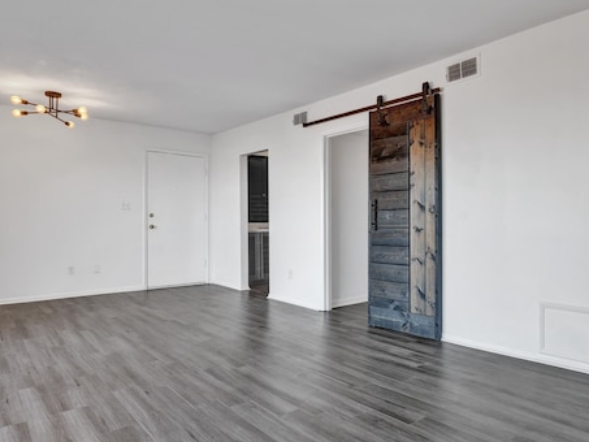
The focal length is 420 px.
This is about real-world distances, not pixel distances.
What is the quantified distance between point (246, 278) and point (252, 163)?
81.7 inches

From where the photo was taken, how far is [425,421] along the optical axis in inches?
86.0

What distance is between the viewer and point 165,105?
5.56 meters

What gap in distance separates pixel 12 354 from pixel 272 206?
325 cm

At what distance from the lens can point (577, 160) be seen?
281cm

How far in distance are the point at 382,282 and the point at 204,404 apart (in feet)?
7.41

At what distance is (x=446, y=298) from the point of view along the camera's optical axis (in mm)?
3655

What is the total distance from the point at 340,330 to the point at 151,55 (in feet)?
10.0

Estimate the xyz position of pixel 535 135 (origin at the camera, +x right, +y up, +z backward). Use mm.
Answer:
(1834, 648, -3048)

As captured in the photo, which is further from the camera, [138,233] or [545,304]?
[138,233]

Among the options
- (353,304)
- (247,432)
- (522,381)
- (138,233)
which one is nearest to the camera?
(247,432)

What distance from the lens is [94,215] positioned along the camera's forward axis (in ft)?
20.8

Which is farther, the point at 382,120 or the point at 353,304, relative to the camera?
the point at 353,304

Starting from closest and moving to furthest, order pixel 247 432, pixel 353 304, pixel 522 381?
pixel 247 432 → pixel 522 381 → pixel 353 304

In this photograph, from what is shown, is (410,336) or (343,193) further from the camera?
(343,193)

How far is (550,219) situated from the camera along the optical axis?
2.95 m

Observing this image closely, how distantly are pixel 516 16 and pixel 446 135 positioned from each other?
107cm

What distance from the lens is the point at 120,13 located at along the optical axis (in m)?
3.07

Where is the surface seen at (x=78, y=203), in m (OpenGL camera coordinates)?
(-3.00, 0.24, -6.23)

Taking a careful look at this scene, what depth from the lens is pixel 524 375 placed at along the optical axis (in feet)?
9.09

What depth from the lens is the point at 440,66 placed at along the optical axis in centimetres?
373

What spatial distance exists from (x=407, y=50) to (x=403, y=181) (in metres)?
1.18

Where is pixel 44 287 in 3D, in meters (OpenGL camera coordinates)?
(-3.33, -0.91, -5.99)
